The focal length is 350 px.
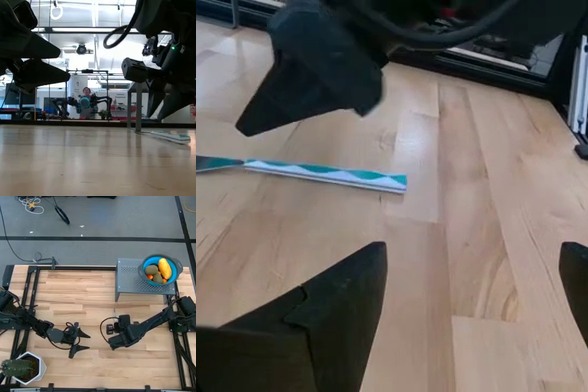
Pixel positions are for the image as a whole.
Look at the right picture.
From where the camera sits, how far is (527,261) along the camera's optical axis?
0.814 ft

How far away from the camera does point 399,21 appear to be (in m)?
0.210

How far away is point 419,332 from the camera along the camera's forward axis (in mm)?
192

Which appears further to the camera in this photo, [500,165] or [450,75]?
[450,75]

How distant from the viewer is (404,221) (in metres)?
0.262

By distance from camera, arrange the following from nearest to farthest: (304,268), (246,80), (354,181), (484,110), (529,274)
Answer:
(304,268)
(529,274)
(354,181)
(246,80)
(484,110)

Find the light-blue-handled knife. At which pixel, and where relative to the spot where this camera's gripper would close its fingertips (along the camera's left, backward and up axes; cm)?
(326,173), offset (7.5, -17.7, 3.7)

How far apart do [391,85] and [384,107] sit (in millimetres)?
74

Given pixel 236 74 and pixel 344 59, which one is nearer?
pixel 344 59

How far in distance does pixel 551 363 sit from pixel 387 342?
0.094 m

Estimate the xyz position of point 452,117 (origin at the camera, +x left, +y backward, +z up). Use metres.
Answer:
(-0.074, -0.424, 0.096)

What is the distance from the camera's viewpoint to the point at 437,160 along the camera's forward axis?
0.339 m

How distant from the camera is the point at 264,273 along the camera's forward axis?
209 millimetres

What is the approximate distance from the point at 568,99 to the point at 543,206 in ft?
1.014

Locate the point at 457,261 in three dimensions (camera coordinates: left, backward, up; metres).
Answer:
(-0.045, -0.238, -0.045)

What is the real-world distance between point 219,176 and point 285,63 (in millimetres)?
102

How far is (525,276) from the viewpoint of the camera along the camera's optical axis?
23.6cm

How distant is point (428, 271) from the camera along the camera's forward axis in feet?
0.744
